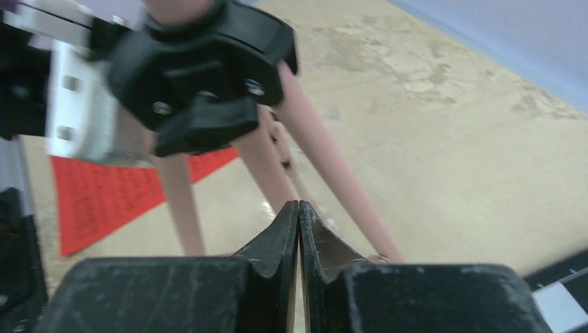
Looking at the image, how far left or right of the fingertips is the black leg hub at (201, 70)?
=> left 27 mm
how far away is the black leg hub at (201, 70) from the camera in this shot
=> 90 mm
